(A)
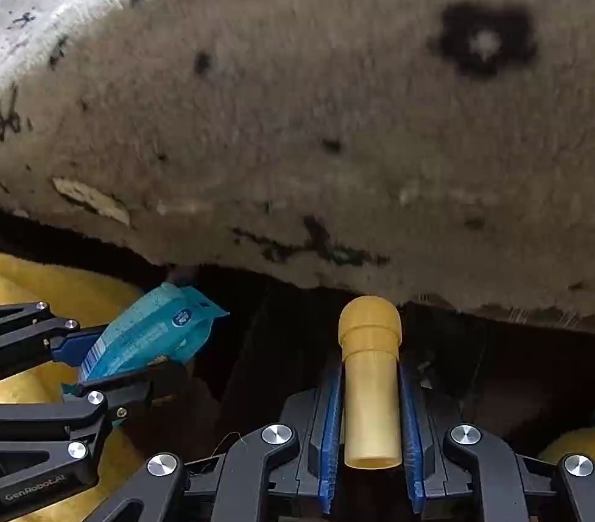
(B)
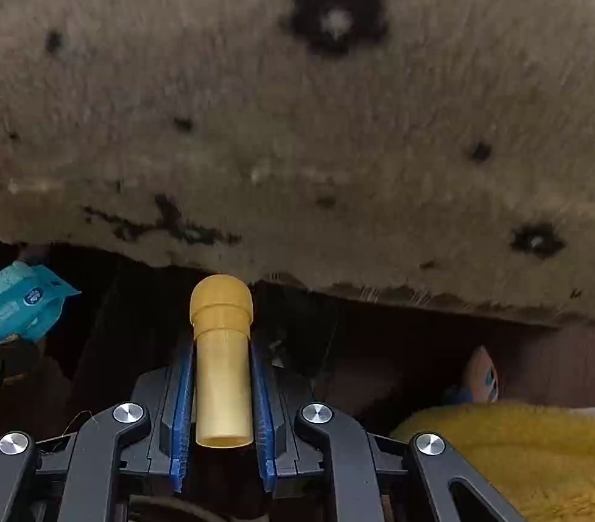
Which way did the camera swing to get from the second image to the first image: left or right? left
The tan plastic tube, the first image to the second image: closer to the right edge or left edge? left edge
